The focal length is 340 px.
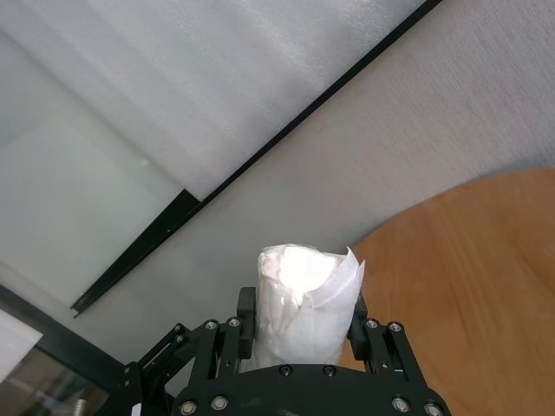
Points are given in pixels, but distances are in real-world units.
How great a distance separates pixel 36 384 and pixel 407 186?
2632 millimetres

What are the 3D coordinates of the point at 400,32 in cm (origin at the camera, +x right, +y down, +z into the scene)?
(14.3, -20.7, 39.5)

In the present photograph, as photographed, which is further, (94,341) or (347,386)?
(94,341)

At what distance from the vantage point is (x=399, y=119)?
49.5 cm

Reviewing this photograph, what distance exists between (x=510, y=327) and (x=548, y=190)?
0.180 metres

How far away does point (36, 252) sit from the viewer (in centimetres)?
137.1

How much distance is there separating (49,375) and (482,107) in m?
2.660

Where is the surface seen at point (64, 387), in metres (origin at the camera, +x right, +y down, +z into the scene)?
(-1.362, 1.139, 2.167)

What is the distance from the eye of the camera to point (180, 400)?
0.353 ft

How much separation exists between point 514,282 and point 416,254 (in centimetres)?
15.3

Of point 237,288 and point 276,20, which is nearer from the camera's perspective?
point 276,20

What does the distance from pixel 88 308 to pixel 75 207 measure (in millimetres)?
814

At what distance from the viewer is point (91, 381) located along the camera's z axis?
2081 mm

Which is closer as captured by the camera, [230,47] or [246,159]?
[230,47]

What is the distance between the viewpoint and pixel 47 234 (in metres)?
1.210

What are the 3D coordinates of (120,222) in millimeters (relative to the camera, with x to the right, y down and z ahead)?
(-448, 35, 970)

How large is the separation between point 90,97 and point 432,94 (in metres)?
0.589

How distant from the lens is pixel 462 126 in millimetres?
471

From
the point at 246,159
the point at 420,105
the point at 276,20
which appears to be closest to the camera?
the point at 276,20

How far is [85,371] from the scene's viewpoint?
2072mm

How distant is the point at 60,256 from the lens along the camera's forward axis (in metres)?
1.309

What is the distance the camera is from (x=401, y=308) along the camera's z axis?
0.445m

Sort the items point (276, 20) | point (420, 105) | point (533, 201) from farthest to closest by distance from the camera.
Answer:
point (420, 105), point (276, 20), point (533, 201)
